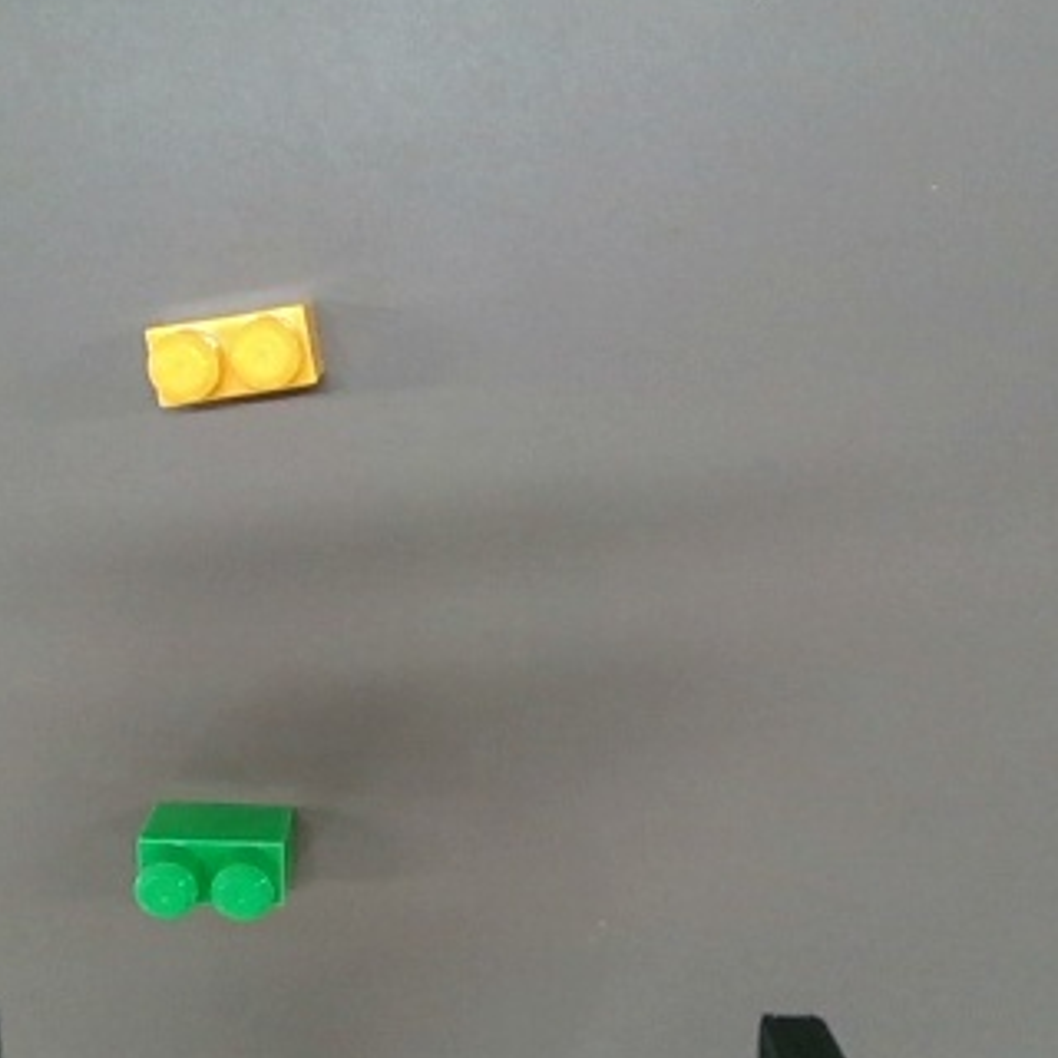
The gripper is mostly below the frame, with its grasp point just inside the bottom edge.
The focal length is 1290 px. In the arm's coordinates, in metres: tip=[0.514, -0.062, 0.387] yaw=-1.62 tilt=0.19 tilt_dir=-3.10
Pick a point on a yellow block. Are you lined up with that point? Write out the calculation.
Yellow block: pixel (262, 352)
Going straight down, the gripper lands at: (424, 451)
Offset right in the picture: about -0.060 m
Offset up in the picture: about 0.047 m
Picture right, in the arm's axes = (cos(yaw), sin(yaw)) = (cos(-1.62), sin(-1.62)) = (-0.049, -0.999)
Picture up, in the arm's axes = (-sin(yaw), cos(yaw)) = (0.999, -0.049)
Move = offset right * picture right + offset up * picture up = -0.060 * (-0.049, -0.999) + 0.047 * (0.999, -0.049) = (0.050, 0.058) m
New position = tip + move = (0.514, -0.062) + (0.050, 0.058) = (0.564, -0.004) m
Length of the move = sqrt(0.050^2 + 0.058^2) = 0.077 m
Lined up (within 0.02 m)? 0.077 >= 0.02, so no
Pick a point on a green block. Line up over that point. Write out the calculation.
Green block: pixel (216, 854)
Going straight down, the gripper lands at: (424, 451)
Offset right in the picture: about -0.092 m
Offset up in the picture: about -0.162 m
Picture right, in the arm's axes = (cos(yaw), sin(yaw)) = (cos(-1.62), sin(-1.62)) = (-0.049, -0.999)
Picture up, in the arm's axes = (-sin(yaw), cos(yaw)) = (0.999, -0.049)
Move = offset right * picture right + offset up * picture up = -0.092 * (-0.049, -0.999) + (-0.162) * (0.999, -0.049) = (-0.157, 0.100) m
New position = tip + move = (0.514, -0.062) + (-0.157, 0.100) = (0.357, 0.038) m
Length of the move = sqrt((-0.157)^2 + 0.100^2) = 0.186 m
Lined up to begin with (within 0.02 m)? 0.186 >= 0.02, so no
